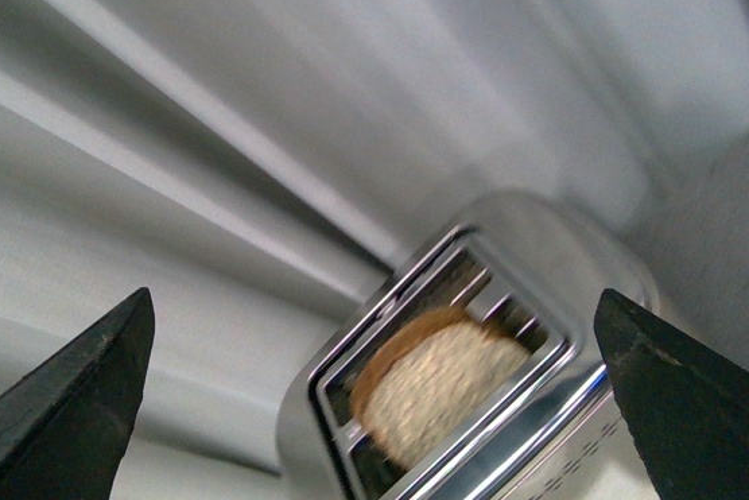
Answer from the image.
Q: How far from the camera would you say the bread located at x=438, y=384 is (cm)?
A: It's about 30 centimeters away.
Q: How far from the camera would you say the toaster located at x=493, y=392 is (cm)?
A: It's about 29 centimeters away.
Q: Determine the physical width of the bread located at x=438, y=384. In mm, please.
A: roughly 60 millimeters
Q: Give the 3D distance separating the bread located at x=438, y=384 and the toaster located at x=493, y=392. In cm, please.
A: Best guess: 3 centimeters.
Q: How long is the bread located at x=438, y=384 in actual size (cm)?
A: Approximately 10 centimeters.
